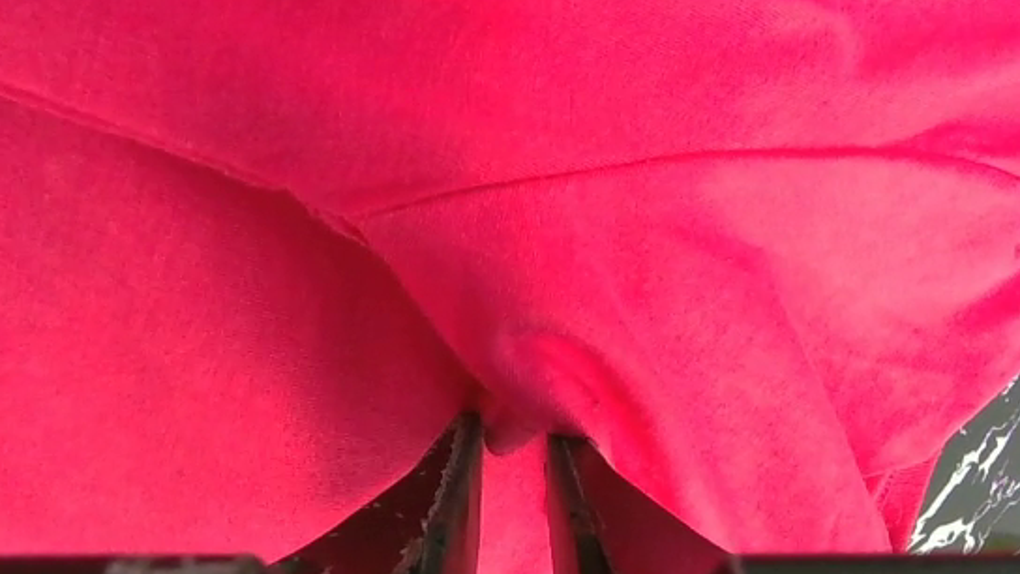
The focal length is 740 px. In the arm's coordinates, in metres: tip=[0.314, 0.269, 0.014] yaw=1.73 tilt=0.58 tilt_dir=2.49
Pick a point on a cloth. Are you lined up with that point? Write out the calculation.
Cloth: at (711, 177)
Spot straight below the gripper: (508, 432)
Gap right in the image ~ 0.041 m
Gap up in the image ~ 0.048 m
Image right, in the arm's axes = (cos(yaw), sin(yaw)) = (cos(1.73), sin(1.73)) = (-0.159, 0.987)
Image up, in the arm's axes = (-sin(yaw), cos(yaw)) = (-0.987, -0.159)
Move = gap right * image right + gap up * image up = 0.041 * (-0.159, 0.987) + 0.048 * (-0.987, -0.159) = (-0.054, 0.033) m
New position = tip + move = (0.314, 0.269) + (-0.054, 0.033) = (0.260, 0.302) m
Length of the move = sqrt((-0.054)**2 + 0.033**2) = 0.063 m
Lined up (within 0.02 m)? 0.063 >= 0.02, so no
